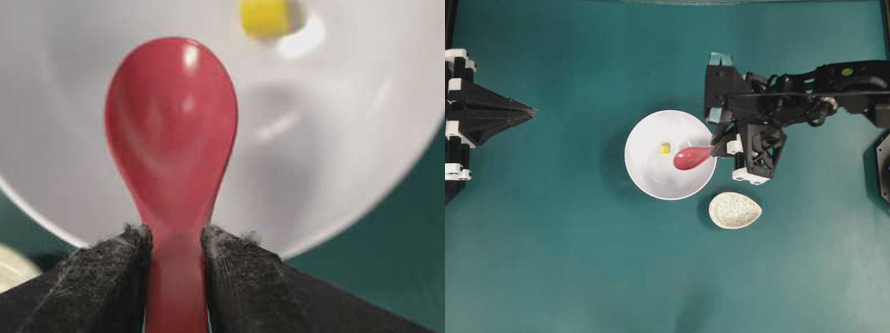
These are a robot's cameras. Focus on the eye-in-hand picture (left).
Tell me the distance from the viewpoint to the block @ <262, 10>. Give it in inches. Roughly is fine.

Approximately 10 inches.

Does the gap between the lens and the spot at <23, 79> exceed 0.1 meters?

Yes

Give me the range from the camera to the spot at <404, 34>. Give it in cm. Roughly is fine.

The spot at <404, 34> sits about 23 centimeters away.

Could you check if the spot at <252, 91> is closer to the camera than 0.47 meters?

Yes

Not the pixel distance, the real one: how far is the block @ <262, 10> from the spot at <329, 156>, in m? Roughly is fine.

approx 0.05 meters

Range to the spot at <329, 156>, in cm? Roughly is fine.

Roughly 24 centimeters from the viewpoint.

